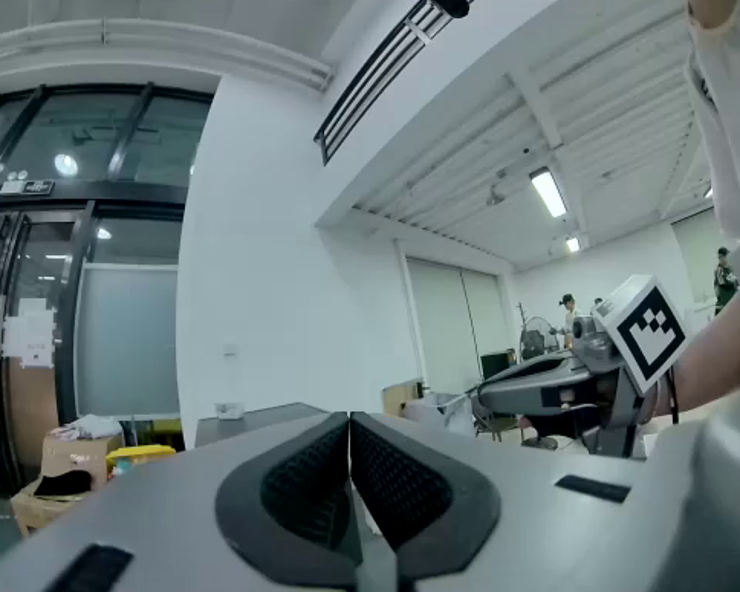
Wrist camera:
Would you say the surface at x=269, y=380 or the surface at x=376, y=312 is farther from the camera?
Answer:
The surface at x=376, y=312.
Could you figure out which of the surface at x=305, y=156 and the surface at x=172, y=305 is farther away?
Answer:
The surface at x=305, y=156.
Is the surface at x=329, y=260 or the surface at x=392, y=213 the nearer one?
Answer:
The surface at x=329, y=260.
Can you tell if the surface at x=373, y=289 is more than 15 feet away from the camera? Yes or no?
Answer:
No.
